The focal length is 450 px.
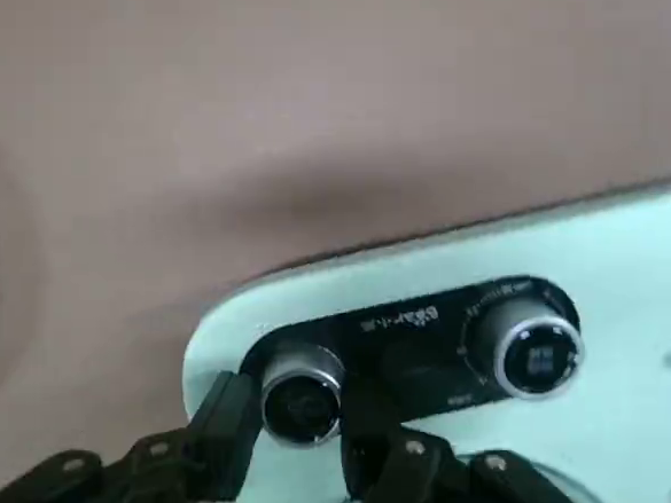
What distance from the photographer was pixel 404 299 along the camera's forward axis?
6.61 inches

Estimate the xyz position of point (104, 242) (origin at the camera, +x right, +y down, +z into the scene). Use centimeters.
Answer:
(-11.1, -0.4, 21.1)

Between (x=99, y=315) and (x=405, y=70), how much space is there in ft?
0.62

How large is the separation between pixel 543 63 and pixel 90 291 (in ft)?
0.79

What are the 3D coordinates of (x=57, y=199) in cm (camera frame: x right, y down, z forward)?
(-13.1, -2.4, 20.7)

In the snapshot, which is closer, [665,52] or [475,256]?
[475,256]

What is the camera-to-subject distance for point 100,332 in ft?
0.72

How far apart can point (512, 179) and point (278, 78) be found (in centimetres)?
11.8

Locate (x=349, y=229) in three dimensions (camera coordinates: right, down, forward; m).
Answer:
(0.006, -0.010, 0.213)

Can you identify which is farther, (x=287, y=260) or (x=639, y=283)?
(x=287, y=260)

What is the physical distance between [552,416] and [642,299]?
5.8 centimetres

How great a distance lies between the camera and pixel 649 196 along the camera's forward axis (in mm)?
170

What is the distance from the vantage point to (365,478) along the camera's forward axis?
0.11m

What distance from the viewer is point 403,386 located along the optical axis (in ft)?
0.57

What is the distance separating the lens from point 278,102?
0.661 ft

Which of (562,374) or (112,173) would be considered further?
(112,173)

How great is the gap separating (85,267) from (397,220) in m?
0.15

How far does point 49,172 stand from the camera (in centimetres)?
20.4

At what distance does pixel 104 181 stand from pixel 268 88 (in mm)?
88

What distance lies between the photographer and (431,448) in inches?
4.04

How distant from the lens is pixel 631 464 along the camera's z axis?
18.5cm

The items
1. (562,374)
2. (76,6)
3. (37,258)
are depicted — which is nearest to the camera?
(562,374)

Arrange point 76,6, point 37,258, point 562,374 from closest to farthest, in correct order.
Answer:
point 562,374, point 76,6, point 37,258
